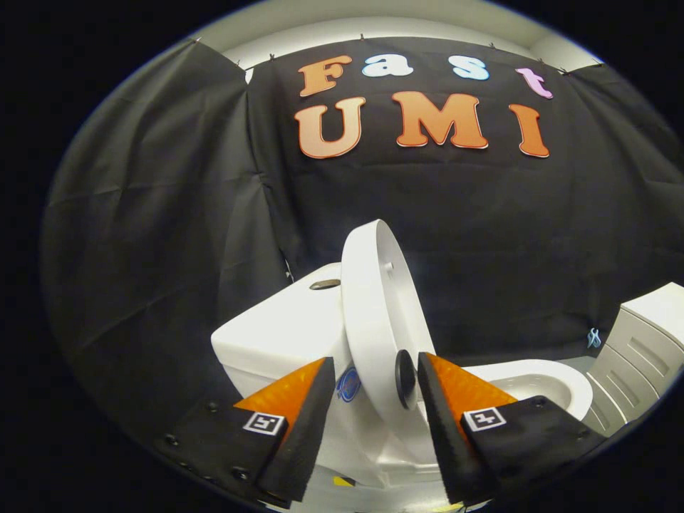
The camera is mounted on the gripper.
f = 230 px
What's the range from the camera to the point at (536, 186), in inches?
~27.3 inches
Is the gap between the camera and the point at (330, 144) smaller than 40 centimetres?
nope
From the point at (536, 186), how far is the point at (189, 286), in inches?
~58.0 inches
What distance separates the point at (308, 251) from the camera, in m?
~1.043 metres
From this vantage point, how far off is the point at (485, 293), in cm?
~87.0 centimetres
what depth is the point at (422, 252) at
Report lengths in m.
~0.902 metres
